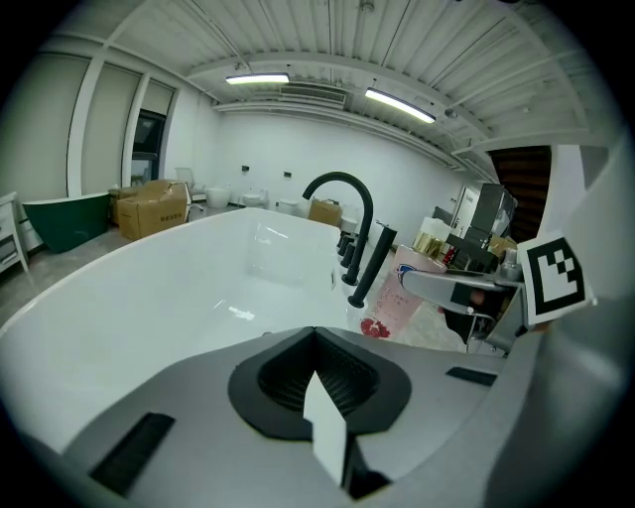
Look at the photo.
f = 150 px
[INFO] the surface at [391, 194] or the surface at [204, 248] nearer camera: The surface at [204, 248].
[INFO] the surface at [384, 173] vs the surface at [428, 307] nearer: The surface at [428, 307].
[INFO] distance from camera to the surface at [387, 193]: 2.93 metres.
